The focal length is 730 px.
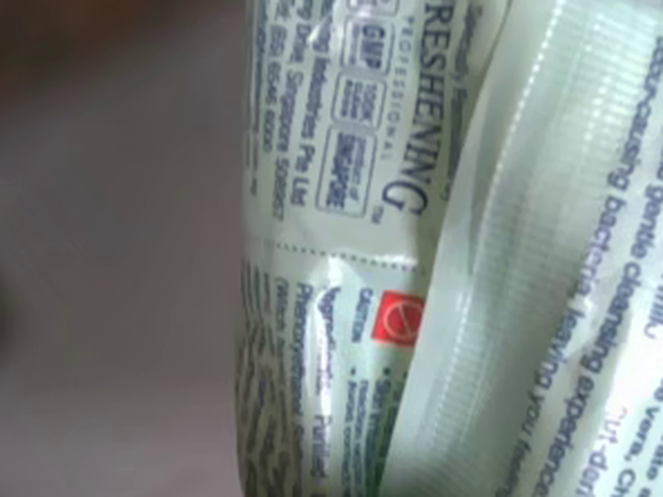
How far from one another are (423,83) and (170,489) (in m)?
0.183

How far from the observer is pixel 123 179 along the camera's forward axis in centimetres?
21.5

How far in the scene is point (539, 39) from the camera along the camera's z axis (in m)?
0.063

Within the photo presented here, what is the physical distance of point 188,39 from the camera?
0.698 ft

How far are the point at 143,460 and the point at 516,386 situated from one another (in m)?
0.178

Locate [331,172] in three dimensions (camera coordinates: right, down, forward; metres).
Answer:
(0.000, -0.007, 0.071)

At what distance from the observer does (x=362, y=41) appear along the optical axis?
6.9 cm

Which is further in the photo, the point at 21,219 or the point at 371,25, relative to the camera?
the point at 21,219

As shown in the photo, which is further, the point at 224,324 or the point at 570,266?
the point at 224,324

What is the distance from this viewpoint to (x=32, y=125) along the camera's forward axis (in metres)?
0.207

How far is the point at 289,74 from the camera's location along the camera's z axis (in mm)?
71

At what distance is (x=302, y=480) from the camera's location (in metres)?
0.071

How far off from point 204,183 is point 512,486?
0.557ft

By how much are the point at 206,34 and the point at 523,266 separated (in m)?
0.171

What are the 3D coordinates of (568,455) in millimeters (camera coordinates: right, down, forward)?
(20, 18, 60)

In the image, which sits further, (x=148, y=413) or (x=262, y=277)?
(x=148, y=413)

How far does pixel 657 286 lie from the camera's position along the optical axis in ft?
0.197

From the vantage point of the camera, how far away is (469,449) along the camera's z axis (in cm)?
6.5

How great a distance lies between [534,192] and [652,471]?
27 mm

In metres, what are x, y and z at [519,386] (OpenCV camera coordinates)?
(0.017, 0.012, 0.063)

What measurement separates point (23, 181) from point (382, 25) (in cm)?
16.9
